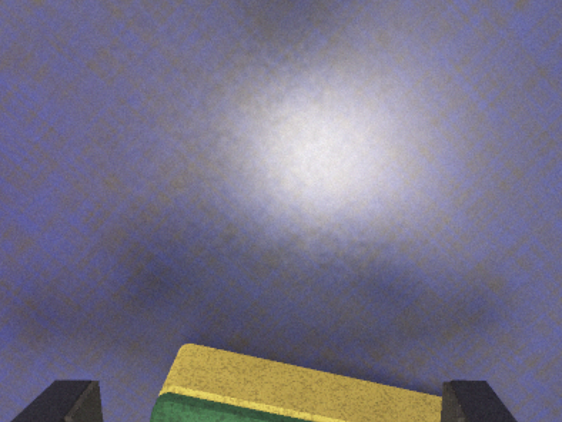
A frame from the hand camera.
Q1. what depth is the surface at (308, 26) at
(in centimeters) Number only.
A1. 14.4

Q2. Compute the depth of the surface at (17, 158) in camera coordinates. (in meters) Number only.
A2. 0.154

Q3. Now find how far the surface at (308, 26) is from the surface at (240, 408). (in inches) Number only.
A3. 3.9

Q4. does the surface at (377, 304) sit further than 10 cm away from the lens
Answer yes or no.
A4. yes

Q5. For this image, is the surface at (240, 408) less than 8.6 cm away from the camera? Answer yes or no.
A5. no

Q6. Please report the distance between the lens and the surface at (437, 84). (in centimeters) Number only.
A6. 14.5

